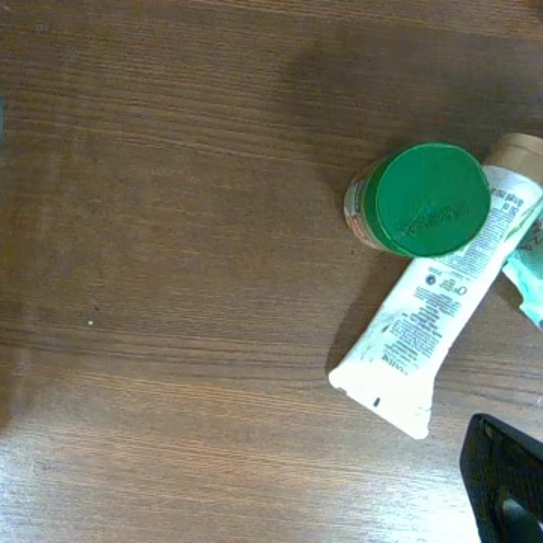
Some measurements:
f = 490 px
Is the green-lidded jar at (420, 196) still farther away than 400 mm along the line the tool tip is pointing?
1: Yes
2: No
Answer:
2
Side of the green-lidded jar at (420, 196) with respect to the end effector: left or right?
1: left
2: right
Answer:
2
